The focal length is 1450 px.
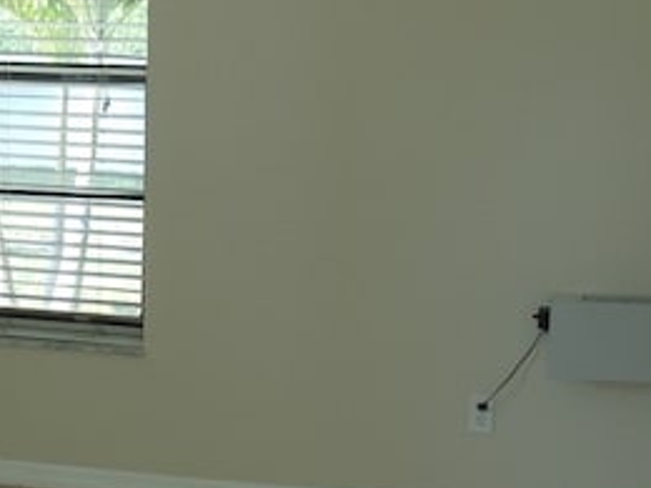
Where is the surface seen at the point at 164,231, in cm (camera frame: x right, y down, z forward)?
(-49, -4, 436)

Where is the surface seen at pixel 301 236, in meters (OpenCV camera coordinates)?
(-0.07, -0.02, 4.30)

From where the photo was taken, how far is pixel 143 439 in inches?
176

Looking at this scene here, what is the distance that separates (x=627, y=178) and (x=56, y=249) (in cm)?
169

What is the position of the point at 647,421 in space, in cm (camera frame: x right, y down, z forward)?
(91, 51, 424)

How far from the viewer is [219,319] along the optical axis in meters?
4.37

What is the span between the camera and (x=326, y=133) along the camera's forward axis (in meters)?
4.25

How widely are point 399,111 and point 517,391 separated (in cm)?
88

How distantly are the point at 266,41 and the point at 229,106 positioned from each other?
216 millimetres

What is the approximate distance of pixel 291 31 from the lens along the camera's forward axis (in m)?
4.23

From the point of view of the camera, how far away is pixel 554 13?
4134 mm

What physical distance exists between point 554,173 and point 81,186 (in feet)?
4.58

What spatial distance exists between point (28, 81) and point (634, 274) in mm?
1867

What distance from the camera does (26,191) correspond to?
4.44m

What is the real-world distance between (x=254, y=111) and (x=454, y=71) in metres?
0.58

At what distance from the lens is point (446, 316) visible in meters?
4.27

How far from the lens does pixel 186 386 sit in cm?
442

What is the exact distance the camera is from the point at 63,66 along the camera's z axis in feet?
14.3
